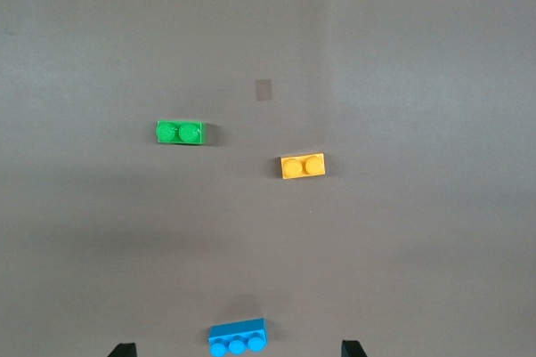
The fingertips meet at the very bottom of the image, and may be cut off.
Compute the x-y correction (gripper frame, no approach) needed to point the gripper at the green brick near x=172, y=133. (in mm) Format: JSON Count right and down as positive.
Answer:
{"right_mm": -116, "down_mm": -151}
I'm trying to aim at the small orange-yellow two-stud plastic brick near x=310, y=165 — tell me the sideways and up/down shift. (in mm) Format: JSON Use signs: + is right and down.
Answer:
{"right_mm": 78, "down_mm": -108}
